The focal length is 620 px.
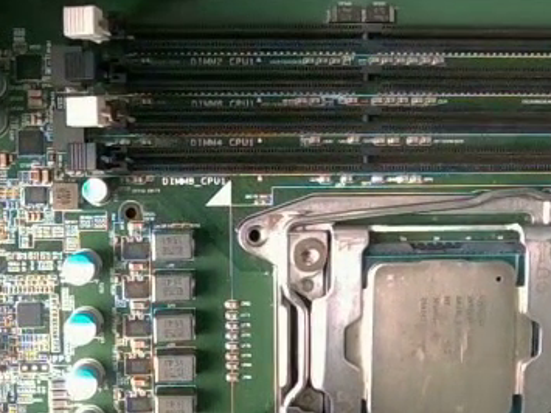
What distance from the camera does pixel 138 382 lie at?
0.158m

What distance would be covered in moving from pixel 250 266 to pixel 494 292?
0.063 meters

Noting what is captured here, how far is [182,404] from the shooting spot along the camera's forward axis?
153 millimetres

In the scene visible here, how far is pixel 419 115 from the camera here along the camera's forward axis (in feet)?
0.546

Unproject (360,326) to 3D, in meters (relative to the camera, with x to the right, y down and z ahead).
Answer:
(0.022, 0.031, 0.159)

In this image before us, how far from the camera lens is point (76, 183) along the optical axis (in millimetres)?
155

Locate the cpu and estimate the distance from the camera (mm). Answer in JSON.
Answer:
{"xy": [446, 340], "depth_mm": 161}

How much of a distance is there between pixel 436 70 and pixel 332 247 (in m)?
0.054

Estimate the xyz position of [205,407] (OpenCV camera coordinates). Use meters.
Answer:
(-0.019, 0.054, 0.161)

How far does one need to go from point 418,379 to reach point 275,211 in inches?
2.25

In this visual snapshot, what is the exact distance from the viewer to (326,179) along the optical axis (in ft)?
0.539

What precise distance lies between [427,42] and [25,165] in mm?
109

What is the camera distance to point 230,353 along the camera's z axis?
16.1cm

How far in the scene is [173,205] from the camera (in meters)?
0.159

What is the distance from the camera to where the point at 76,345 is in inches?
6.13
